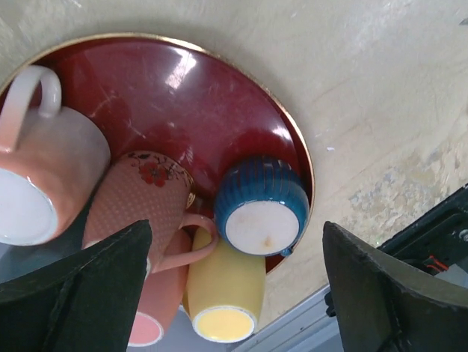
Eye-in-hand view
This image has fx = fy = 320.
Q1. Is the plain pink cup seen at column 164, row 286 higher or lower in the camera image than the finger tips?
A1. Lower

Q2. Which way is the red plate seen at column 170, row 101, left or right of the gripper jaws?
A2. Left

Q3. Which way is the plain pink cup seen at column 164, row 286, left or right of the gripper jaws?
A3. Left

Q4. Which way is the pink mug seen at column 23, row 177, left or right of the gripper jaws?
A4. Left

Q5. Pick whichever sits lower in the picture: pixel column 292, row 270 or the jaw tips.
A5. Pixel column 292, row 270

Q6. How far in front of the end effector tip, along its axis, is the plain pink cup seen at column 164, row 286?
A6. 3.6 cm

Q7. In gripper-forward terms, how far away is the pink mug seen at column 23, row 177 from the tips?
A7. 5.8 cm

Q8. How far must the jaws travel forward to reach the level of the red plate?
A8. 15.1 cm

